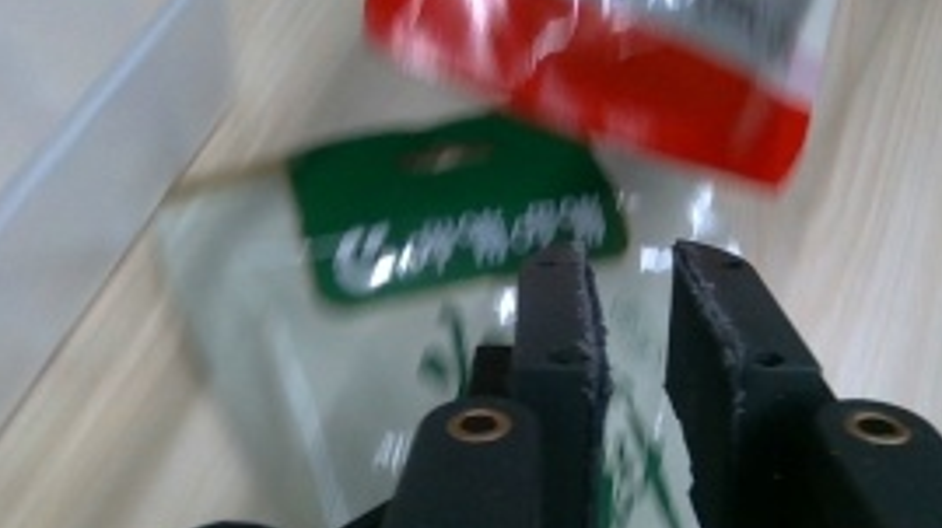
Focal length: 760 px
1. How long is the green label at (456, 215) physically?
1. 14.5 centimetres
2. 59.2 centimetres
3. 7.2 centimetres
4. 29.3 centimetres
3. 7.2 centimetres
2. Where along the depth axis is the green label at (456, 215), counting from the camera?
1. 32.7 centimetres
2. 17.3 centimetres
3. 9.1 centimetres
2. 17.3 centimetres
